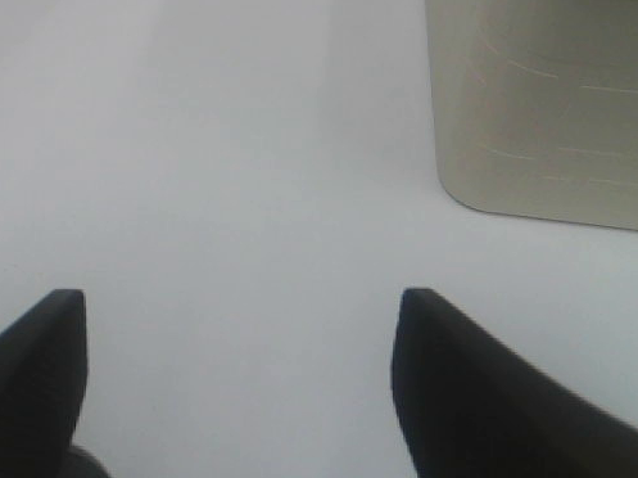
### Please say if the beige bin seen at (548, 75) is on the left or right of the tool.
right

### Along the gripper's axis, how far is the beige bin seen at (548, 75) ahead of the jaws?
222 millimetres

